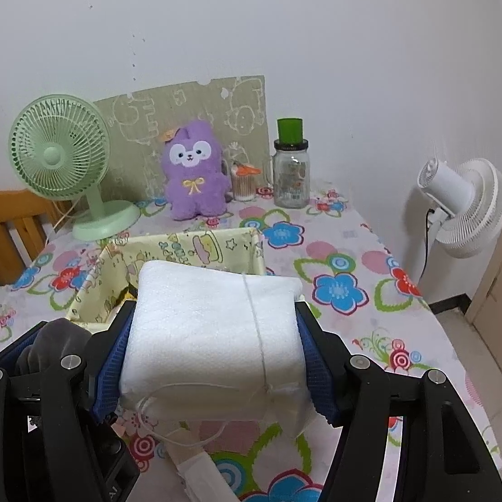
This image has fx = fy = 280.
(1) At the same distance, could all of the purple plush animal be captured in a frame sized to just contain the white cloth @ x=193, y=324?
Solution: no
(2) Compared with the white cloth @ x=193, y=324, is the purple plush animal the object that calls for a narrower grip from the robot hand?
Solution: no
